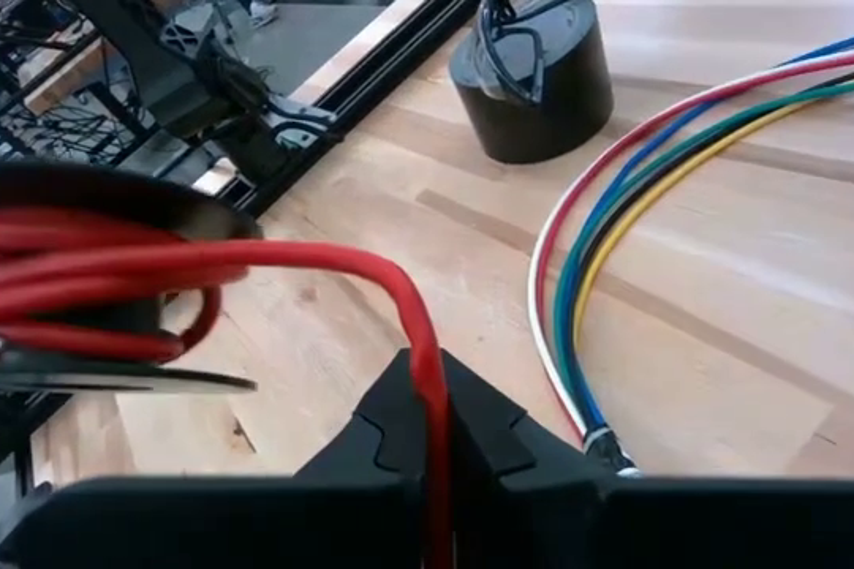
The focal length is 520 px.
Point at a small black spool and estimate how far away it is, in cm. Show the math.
Pixel: (533, 128)
Opposite edges: (469, 112), (603, 53)
Size in the image = √((603 - 469)² + (112 - 53)²) = 146 px
Physical size ≈ 9.8 cm
Depth = focal length · physical size / size in the image = 520 · 9.8 / 146 = 34.9 cm
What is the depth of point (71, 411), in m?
0.493
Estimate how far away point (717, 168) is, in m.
0.310
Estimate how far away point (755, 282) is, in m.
0.259
